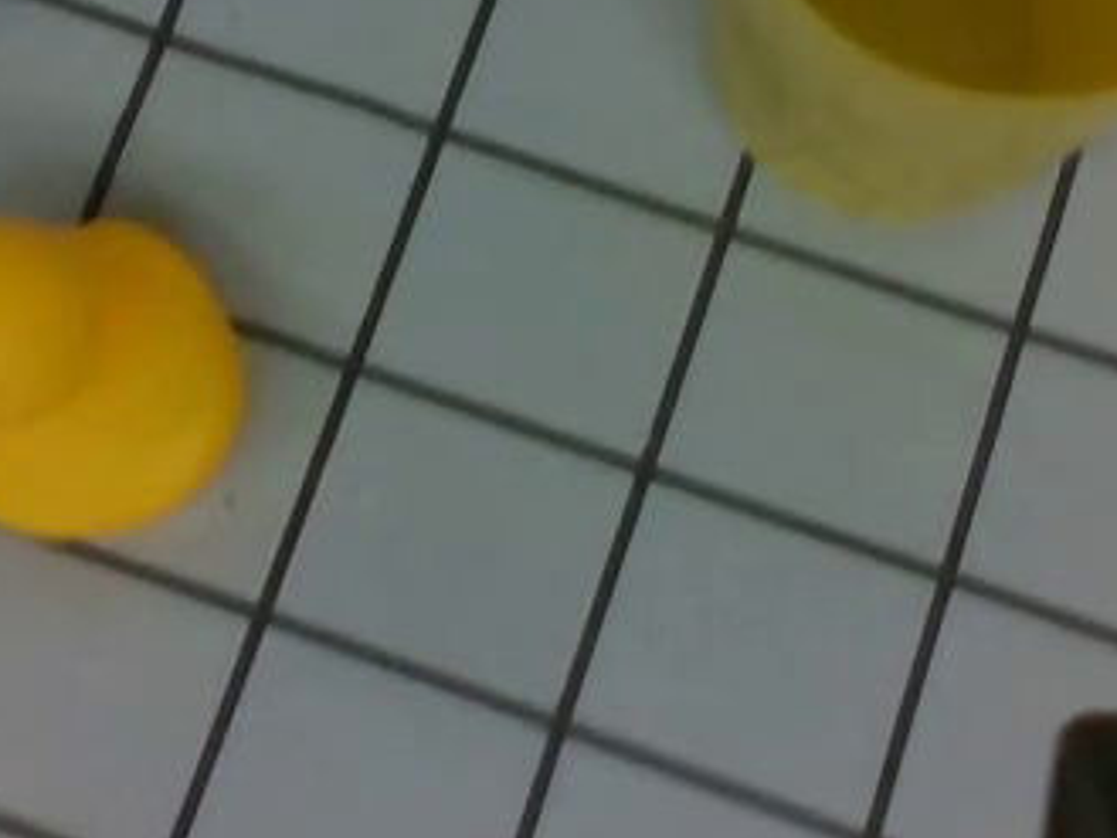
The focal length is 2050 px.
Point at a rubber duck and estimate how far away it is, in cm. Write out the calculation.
Location: (66, 354)
Opposite edges: (22, 222), (125, 531)
Apparent span = √((125 - 22)² + (531 - 222)²) = 326 px
Actual span ≈ 4.8 cm
Depth = focal length × actual span / apparent span = 2050 × 4.8 / 326 = 30.2 cm
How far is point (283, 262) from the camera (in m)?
0.327
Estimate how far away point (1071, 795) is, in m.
0.107
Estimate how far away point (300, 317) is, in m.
0.324
